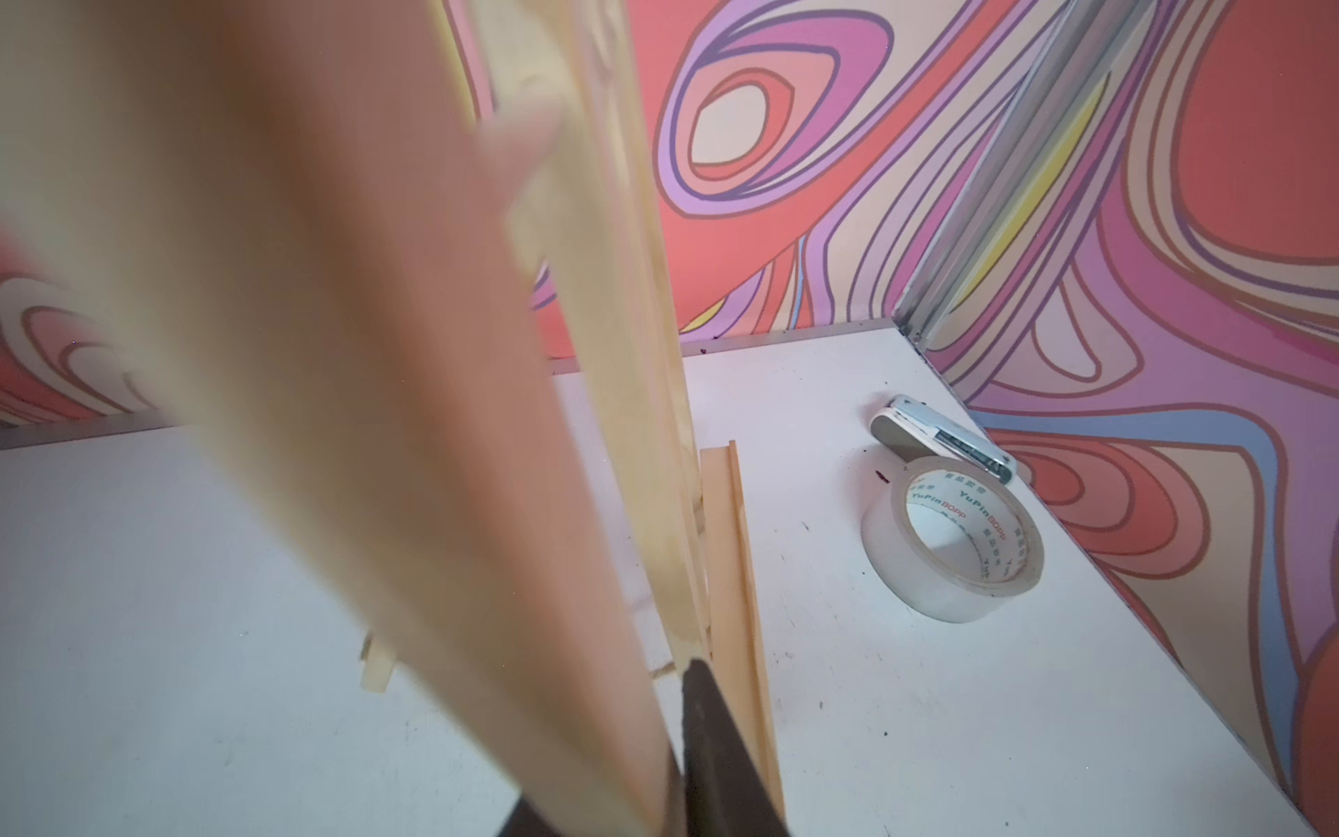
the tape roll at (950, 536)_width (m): 0.11
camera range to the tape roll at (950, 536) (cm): 36
